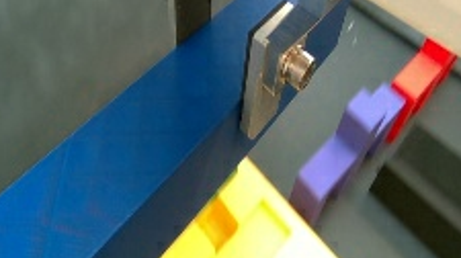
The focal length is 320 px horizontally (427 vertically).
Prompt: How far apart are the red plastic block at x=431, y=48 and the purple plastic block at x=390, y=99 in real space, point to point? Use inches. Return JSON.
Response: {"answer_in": 3.6}

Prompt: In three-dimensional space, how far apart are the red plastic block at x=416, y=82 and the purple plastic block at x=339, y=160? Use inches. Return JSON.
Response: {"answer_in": 5.6}

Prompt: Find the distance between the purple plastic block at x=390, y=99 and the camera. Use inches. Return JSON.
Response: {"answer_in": 14.5}

